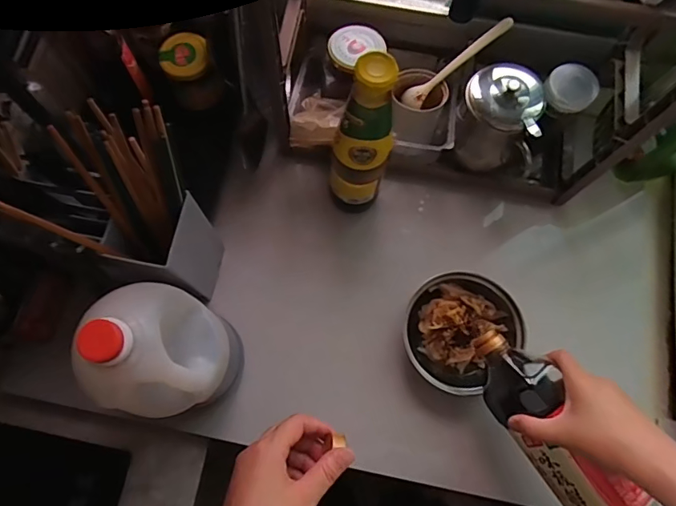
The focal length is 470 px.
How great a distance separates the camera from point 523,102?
0.566 metres

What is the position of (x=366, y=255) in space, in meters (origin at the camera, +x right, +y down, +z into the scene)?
(0.038, 0.003, 0.629)

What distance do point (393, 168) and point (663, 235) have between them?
0.375m

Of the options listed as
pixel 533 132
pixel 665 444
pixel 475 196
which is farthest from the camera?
pixel 475 196

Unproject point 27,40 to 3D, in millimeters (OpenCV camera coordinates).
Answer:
(-344, -236, 498)

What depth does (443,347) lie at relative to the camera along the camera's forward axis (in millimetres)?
570

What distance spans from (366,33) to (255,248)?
30.7 centimetres

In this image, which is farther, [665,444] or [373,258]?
[373,258]

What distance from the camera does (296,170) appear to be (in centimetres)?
65.4

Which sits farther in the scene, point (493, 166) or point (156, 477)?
point (493, 166)

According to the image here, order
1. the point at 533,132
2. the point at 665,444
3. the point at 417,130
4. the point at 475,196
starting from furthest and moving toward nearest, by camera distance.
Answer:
1. the point at 475,196
2. the point at 417,130
3. the point at 533,132
4. the point at 665,444

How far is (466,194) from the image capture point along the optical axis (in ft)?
2.185

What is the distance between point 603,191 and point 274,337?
1.654ft

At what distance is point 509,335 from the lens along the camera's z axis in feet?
1.931

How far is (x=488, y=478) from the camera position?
55.3 cm

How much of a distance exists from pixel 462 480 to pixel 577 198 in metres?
0.421

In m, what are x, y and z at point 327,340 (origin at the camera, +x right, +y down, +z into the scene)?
(-0.014, 0.114, 0.604)

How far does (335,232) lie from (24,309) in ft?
1.261

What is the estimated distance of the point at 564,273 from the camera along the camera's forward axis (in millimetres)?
672

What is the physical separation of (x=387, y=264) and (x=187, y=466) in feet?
1.180

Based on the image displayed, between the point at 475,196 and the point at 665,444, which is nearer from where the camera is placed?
the point at 665,444

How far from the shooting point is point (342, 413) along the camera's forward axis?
581 mm

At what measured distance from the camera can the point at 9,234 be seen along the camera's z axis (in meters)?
0.444
